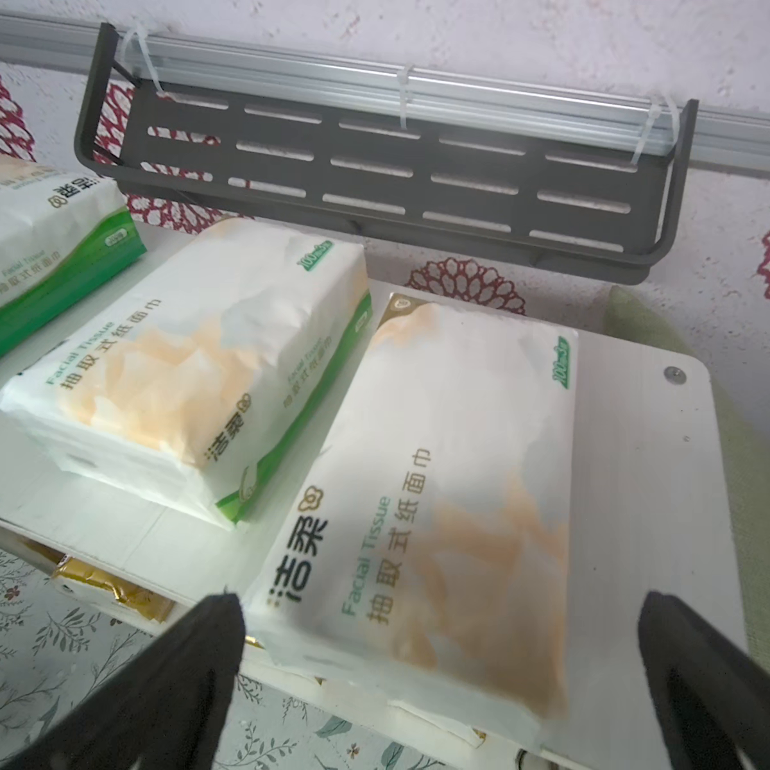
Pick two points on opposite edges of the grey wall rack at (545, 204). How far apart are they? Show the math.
True span ≈ 48.1 cm
Edges: (79, 116), (682, 194)
Span in pixels = √((682 - 79)² + (194 - 116)²) = 608 px
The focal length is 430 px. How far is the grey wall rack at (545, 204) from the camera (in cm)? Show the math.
Distance from the camera = focal length × true span / span in pixels = 430 × 48.1 / 608 = 34.0 cm
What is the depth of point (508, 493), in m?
0.13
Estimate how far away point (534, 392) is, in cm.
15.9
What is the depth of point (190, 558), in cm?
17.3
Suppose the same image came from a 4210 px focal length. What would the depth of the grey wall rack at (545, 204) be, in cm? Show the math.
Distance from the camera = focal length × true span / span in pixels = 4210 × 48.1 / 608 = 333.1 cm
